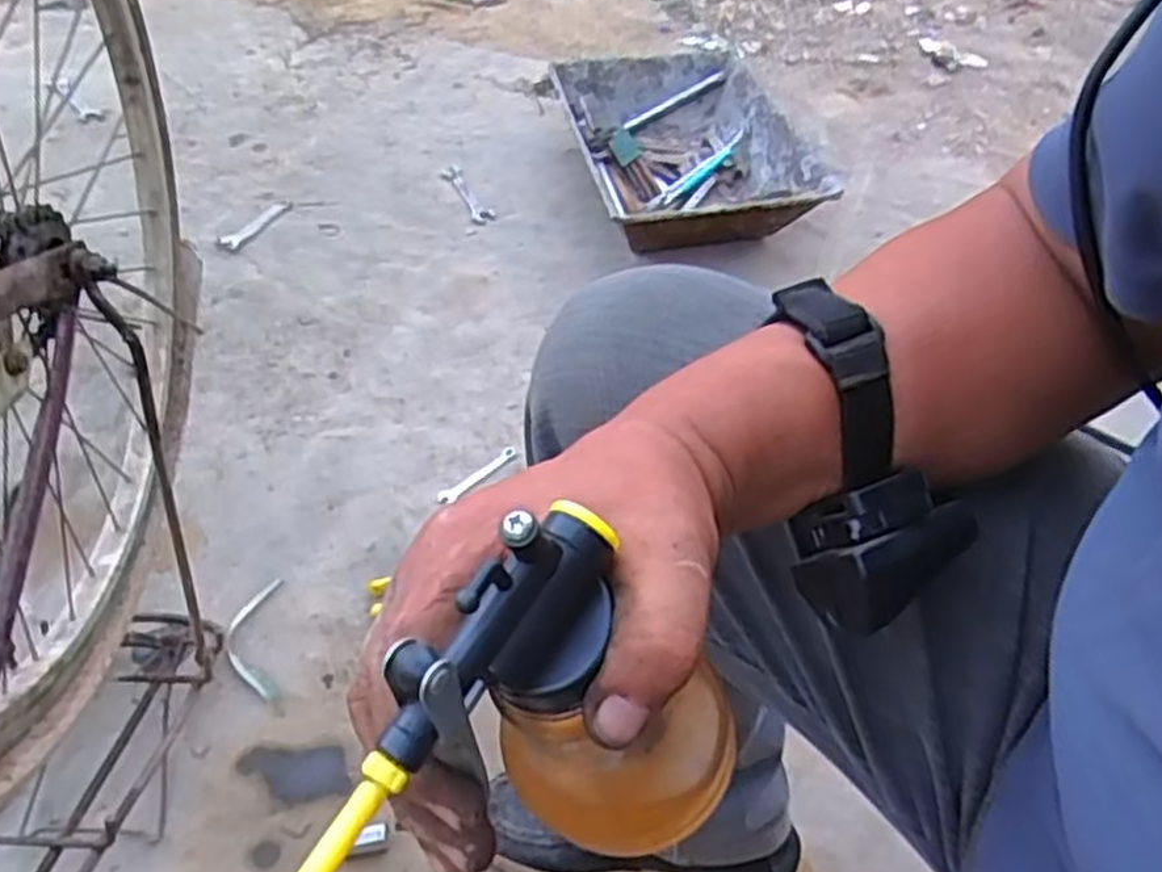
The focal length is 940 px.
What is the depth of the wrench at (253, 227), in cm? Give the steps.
Edge pixels: (218, 251), (292, 206)
Actual size across the view ≈ 12.4 cm
Size in the image = √((292 − 218)² + (251 − 206)²) = 87 px
Depth = focal length × actual size / size in the image = 940 × 12.4 / 87 = 134.0 cm
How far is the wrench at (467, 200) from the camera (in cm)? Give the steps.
Edge pixels: (447, 166), (486, 225)
Actual size across the view ≈ 10.7 cm
Size in the image = √((486 − 447)² + (225 − 166)²) = 71 px
Depth = focal length × actual size / size in the image = 940 × 10.7 / 71 = 141.7 cm
